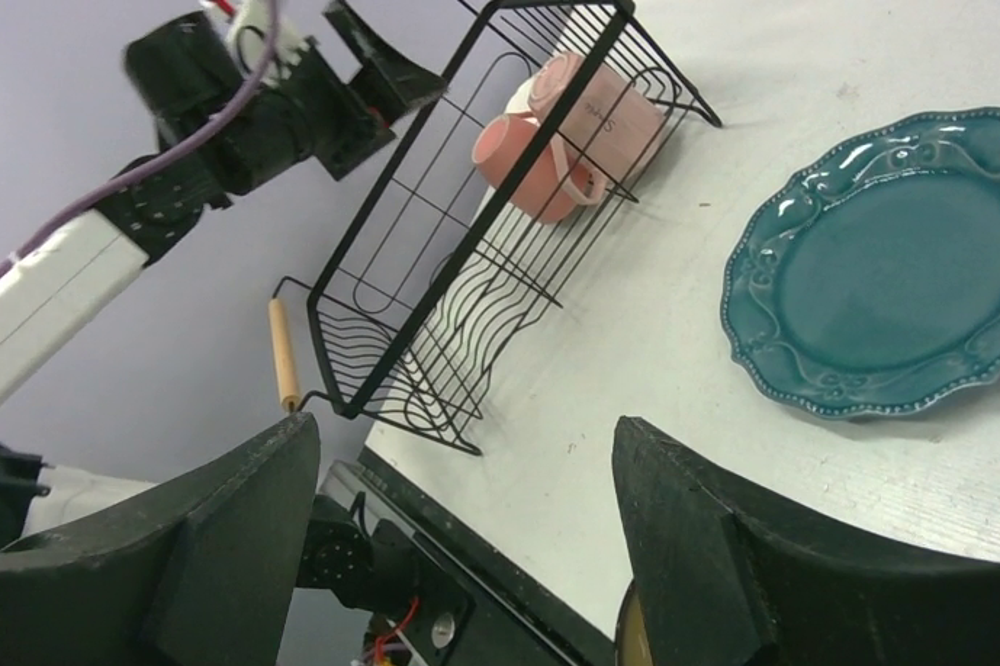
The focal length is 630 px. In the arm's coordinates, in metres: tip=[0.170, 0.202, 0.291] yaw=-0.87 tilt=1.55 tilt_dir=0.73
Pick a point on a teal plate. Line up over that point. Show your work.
Teal plate: pixel (912, 269)
Going straight down, the gripper lands at: (930, 629)
Offset right in the image ≈ 0.069 m (measured in the arm's xy plane; from this camera angle, the point appears left of the landing spot)
Offset up in the image ≈ 0.188 m
Image right, in the arm's axes = (cos(yaw), sin(yaw)) = (cos(-0.87), sin(-0.87)) = (0.645, -0.764)
Image up, in the arm's axes = (-sin(yaw), cos(yaw)) = (0.764, 0.645)
Move = offset right × image right + offset up × image up = 0.069 × (0.645, -0.764) + 0.188 × (0.764, 0.645) = (0.188, 0.069) m
New position = tip + move = (0.170, 0.202) + (0.188, 0.069) = (0.358, 0.271) m
Distance to move = √(0.188² + 0.069²) = 0.200 m
Lined up before the move (within 0.02 m)? 0.200 ≥ 0.02, so no
